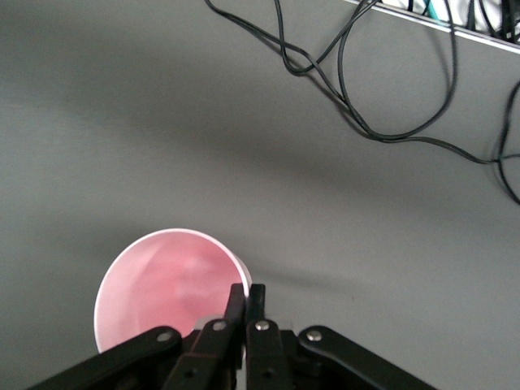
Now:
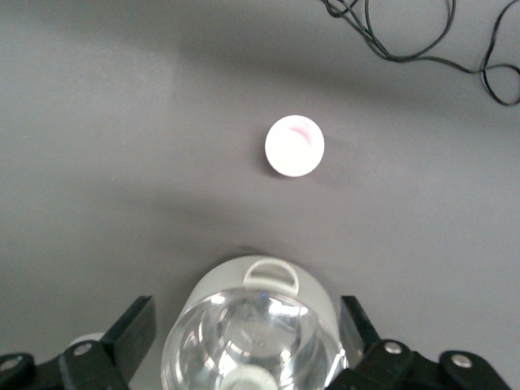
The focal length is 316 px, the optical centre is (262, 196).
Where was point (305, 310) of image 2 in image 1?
out of view
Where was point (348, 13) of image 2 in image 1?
[315, 71]
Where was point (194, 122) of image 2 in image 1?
[78, 211]
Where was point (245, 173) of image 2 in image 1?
hidden
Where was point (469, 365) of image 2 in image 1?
on the gripper
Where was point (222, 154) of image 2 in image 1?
hidden
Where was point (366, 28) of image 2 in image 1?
[339, 93]
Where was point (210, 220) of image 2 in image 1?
hidden
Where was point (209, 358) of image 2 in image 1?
out of view
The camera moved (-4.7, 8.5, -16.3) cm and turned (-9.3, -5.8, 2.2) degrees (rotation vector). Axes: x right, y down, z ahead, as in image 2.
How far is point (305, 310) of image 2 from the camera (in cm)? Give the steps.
In image 1: out of view, so can't triangulate
Depth by eye ≈ 39.3 cm
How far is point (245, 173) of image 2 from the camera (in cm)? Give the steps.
In image 1: hidden, so can't triangulate
Depth by eye ≈ 50.0 cm
